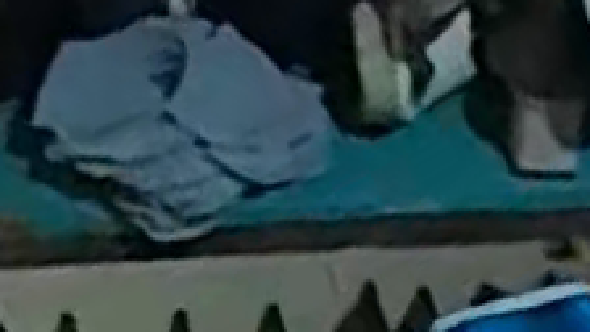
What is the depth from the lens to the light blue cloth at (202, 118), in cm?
121.9
